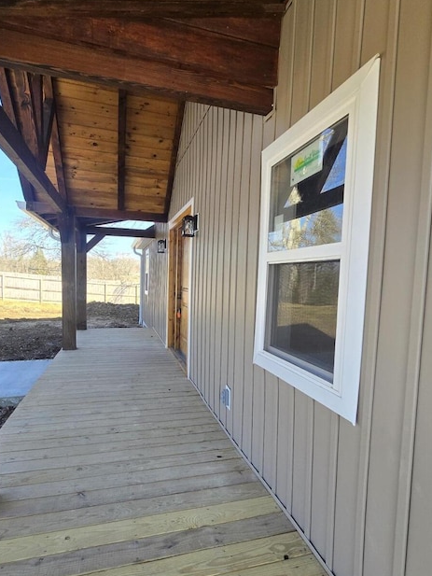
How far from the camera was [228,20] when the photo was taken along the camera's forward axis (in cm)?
199

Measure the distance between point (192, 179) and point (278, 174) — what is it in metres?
2.40

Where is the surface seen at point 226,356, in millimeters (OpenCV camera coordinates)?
(89, 613, 2825)

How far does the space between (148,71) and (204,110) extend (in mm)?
2092

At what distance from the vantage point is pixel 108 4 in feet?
5.62

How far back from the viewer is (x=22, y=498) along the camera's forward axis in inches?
70.3

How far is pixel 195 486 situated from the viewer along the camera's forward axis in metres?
1.98

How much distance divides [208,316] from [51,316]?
10087 mm

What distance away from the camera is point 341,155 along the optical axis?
1.52 m

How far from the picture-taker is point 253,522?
5.54ft

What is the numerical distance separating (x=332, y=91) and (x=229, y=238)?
1.43 m

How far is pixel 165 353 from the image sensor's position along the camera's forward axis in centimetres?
563

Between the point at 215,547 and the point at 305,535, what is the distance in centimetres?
47

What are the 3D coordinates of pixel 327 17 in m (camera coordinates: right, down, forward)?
(0.52, -1.26, 1.61)

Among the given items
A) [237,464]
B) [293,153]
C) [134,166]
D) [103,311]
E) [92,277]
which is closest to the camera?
[293,153]

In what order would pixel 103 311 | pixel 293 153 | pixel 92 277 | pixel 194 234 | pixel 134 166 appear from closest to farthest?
1. pixel 293 153
2. pixel 194 234
3. pixel 134 166
4. pixel 103 311
5. pixel 92 277

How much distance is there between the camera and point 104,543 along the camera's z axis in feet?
4.93

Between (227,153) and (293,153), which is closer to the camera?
(293,153)

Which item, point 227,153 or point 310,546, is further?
point 227,153

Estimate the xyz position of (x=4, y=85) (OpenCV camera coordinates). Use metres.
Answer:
(-1.81, -1.71, 2.85)

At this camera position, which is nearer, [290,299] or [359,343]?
[359,343]

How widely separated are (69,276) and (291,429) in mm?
4987

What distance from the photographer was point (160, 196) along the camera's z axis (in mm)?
6164
